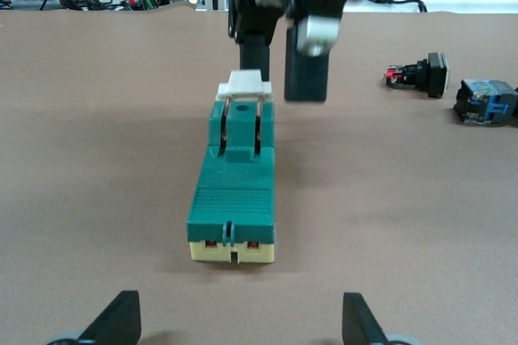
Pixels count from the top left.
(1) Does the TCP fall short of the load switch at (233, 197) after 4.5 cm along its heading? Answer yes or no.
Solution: no
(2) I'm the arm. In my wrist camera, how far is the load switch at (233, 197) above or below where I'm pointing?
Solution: 5.2 cm up
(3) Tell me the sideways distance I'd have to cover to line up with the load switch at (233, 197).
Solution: 0.5 cm to the left
